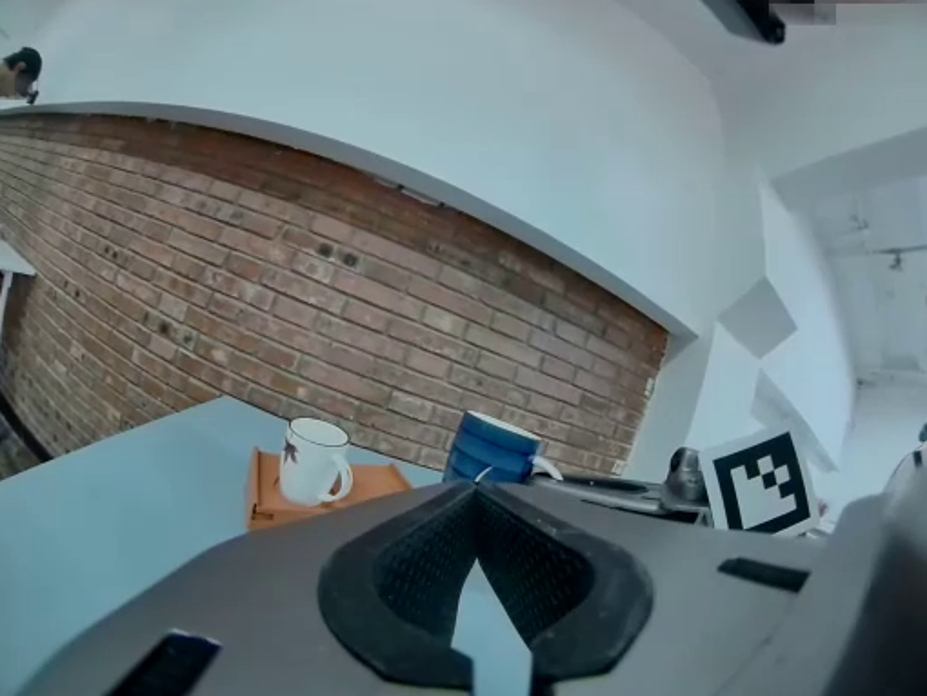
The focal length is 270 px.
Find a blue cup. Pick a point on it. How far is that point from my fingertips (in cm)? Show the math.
Where the fingertips would meet: at (482, 479), depth ≈ 11.0 cm
Blue cup: at (498, 447), depth ≈ 20.5 cm
Ahead = object depth - fingertip depth = 20.5 - 11.0 = 9.5 cm
Right of the fingertips ≈ 1.9 cm
Down from the fingertips ≈ 2.0 cm
Straight-line distance = √(ahead² + right² + down²) = √(9.5² + 1.9² + 2.0²) = 9.9 cm
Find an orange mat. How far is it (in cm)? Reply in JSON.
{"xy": [273, 491], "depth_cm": 26.7}
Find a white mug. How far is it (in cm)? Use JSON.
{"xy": [313, 458], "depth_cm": 26.6}
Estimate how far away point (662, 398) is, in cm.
80.7
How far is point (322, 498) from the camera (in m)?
0.28
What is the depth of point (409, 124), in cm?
51.6
